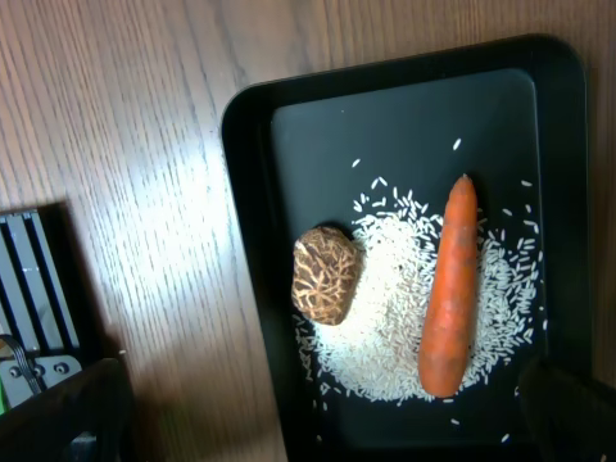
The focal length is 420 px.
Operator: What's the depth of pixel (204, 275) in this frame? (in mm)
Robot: 299 millimetres
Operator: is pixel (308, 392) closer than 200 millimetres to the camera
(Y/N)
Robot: N
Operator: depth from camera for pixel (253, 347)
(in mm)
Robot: 306 millimetres
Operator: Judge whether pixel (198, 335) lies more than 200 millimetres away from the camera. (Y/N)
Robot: Y
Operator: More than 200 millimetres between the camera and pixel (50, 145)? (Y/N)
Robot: Y
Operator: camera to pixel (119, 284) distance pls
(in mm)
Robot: 313 millimetres
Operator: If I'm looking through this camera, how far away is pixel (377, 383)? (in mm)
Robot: 289 millimetres
